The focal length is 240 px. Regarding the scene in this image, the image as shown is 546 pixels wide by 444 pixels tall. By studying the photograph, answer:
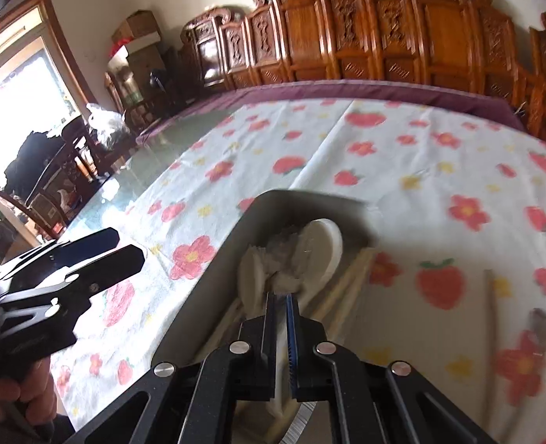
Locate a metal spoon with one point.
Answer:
[543,326]

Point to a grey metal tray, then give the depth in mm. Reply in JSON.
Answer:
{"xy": [219, 267], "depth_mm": 204}

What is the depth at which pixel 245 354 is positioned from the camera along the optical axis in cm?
7.3

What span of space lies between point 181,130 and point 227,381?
0.783 meters

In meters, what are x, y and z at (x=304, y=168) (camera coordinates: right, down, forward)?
(0.044, -0.078, 0.341)

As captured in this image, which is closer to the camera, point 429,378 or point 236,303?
point 429,378

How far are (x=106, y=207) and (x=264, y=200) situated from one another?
1.660 ft

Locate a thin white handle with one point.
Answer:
(280,369)

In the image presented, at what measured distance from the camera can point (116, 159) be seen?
142.2cm

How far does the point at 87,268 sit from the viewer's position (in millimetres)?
101

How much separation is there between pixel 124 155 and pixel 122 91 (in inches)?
20.56

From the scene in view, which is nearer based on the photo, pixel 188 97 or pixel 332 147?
pixel 332 147

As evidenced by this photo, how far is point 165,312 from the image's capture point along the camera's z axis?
0.783ft

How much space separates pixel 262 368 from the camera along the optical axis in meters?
0.070

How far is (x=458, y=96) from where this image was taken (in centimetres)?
63.4

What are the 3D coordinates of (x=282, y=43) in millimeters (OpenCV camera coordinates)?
(44, -969, 1038)

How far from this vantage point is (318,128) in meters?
0.418

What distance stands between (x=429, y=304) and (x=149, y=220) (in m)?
0.416

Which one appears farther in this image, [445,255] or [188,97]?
[188,97]

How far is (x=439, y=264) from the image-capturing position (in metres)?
0.183
